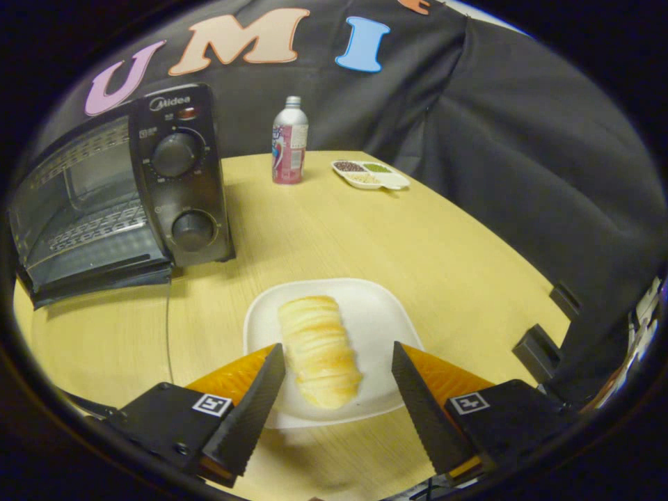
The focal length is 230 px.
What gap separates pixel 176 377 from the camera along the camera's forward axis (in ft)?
0.41

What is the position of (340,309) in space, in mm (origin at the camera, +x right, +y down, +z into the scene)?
(6, 60, 197)

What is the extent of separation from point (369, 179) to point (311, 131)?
337mm

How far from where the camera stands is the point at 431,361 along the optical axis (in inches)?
4.19

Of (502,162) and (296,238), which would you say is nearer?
(296,238)

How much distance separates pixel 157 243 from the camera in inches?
6.59

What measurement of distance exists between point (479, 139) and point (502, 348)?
0.79m

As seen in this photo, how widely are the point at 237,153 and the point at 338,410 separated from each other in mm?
706

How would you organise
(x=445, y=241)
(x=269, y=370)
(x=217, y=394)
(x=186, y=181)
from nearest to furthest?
1. (x=217, y=394)
2. (x=269, y=370)
3. (x=186, y=181)
4. (x=445, y=241)

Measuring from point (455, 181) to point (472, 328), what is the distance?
751mm

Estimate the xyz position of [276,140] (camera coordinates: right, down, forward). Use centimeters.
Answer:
(-10.9, -23.8, 37.2)

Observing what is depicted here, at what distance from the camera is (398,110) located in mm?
639

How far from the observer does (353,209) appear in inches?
13.98

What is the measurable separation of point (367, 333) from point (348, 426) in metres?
0.09

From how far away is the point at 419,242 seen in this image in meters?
0.32

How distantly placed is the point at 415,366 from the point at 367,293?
0.12m

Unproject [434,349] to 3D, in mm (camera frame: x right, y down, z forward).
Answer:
(97, 110, 186)

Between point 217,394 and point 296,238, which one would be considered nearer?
point 217,394

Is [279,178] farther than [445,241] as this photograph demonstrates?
Yes

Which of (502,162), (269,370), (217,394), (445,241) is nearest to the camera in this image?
(217,394)

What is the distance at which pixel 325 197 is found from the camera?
1.229 ft

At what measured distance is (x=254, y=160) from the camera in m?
0.54

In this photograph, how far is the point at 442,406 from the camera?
0.06 meters
